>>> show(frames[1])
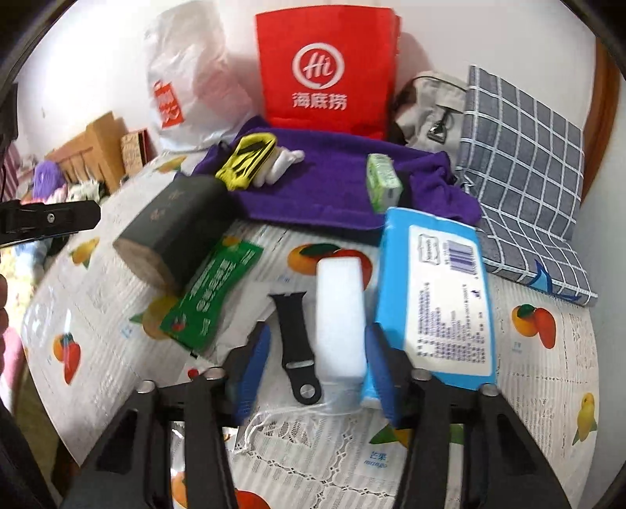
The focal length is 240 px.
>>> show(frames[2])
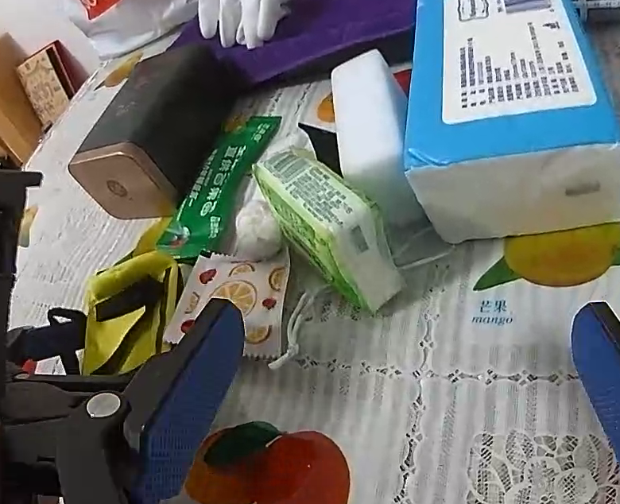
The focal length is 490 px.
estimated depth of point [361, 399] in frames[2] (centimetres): 20.0
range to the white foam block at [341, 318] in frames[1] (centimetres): 14.1
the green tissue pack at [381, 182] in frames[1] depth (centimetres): 23.4
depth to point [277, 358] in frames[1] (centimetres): 17.6
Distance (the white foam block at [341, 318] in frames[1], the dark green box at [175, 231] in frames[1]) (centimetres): 15.9
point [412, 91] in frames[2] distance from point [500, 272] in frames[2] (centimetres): 9.0
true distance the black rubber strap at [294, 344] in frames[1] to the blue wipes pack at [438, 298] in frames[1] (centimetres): 11.2
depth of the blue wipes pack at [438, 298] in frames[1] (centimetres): 14.3
